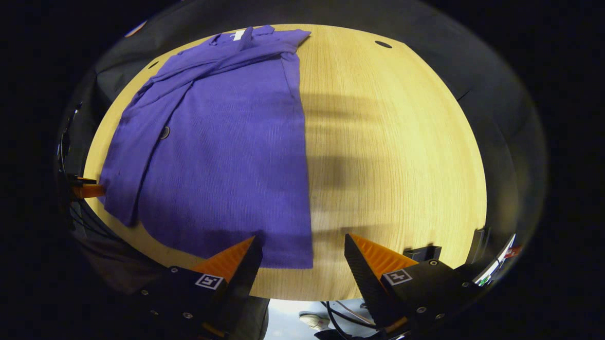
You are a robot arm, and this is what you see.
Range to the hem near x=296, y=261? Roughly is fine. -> 133 mm or so.
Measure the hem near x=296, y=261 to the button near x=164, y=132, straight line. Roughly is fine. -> approx 239 mm
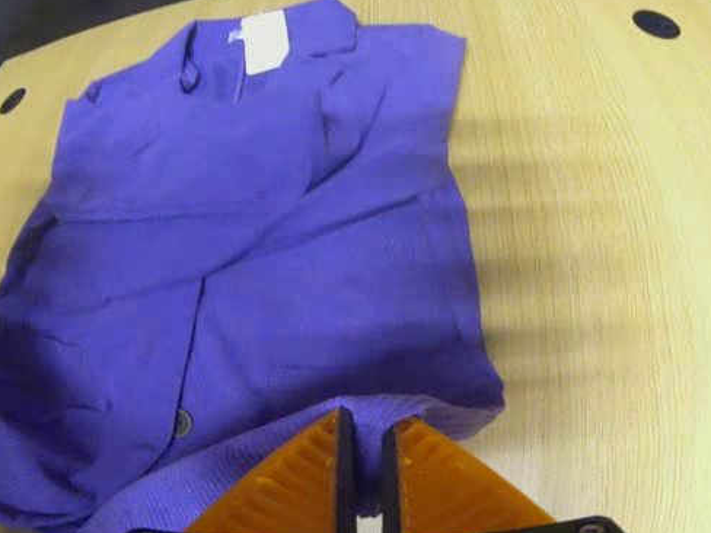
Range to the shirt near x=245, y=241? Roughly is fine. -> 303 mm or so.
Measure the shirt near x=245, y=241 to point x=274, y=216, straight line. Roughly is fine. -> approx 28 mm
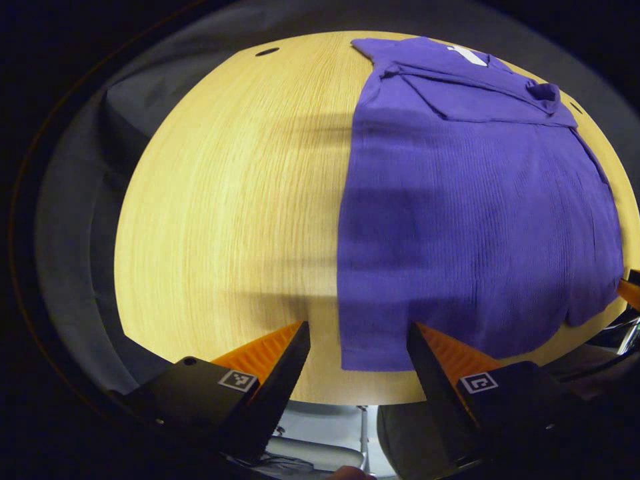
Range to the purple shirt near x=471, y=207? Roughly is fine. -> 138 mm or so.
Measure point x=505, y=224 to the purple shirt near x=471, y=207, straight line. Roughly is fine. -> approx 38 mm
